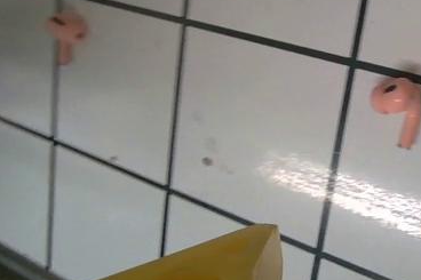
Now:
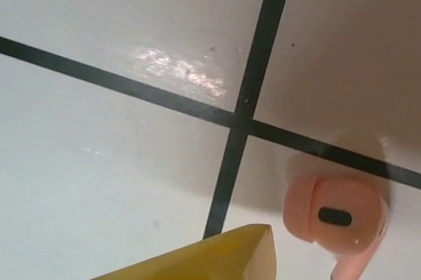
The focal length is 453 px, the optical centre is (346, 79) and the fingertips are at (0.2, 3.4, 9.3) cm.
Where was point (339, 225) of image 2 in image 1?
[392, 91]
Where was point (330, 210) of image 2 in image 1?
[388, 87]
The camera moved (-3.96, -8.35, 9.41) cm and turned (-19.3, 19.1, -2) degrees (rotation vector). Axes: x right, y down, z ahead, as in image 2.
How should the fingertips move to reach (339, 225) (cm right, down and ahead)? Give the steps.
In image 1: (392, 91)
Lens distortion: small
Without the rotation = (392, 91) rotated by (19.3, -19.1, 2) degrees = (238, -70)
Parallax in y = -70 - 225 = -295 px
Pixels from centre = -70 - 79 = -149 px
Depth = (focal length * move down - pixels from centre * move ahead) / parallax = (453 * (-8.35) - (-149) * 9.41) / (-295) = (-3782.55 - (-1402.09)) / (-295) = -2380.46 / (-295) = 8.1 cm
Right of the camera = (x - centre x) * depth / focal length = (339 - 346) * 8.1 / 453 = -0.1 cm
Down from the camera = (y - centre y) * depth / focal length = (225 - 79) * 8.1 / 453 = 2.6 cm
From the fingertips = (right, down, depth) - fingertips = (-0.1, 2.6, 8.1) - (0.2, 3.4, 9.3) = (-0.3, -0.8, -1.2) cm
Between the fingers? maybe
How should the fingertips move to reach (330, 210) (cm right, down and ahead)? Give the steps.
In image 1: (388, 87)
Lens distortion: small
Without the rotation = (388, 87) rotated by (19.3, -19.1, 2) degrees = (234, -75)
Parallax in y = -75 - 210 = -285 px
Pixels from centre = -75 - 79 = -154 px
Depth = (focal length * move down - pixels from centre * move ahead) / parallax = (453 * (-8.35) - (-154) * 9.41) / (-285) = (-3782.55 - (-1449.14)) / (-285) = -2333.41 / (-285) = 8.2 cm
Right of the camera = (x - centre x) * depth / focal length = (330 - 346) * 8.2 / 453 = -0.3 cm
Down from the camera = (y - centre y) * depth / focal length = (210 - 79) * 8.2 / 453 = 2.4 cm
From the fingertips = (right, down, depth) - fingertips = (-0.3, 2.4, 8.2) - (0.2, 3.4, 9.3) = (-0.5, -1.0, -1.1) cm
Between the fingers? maybe
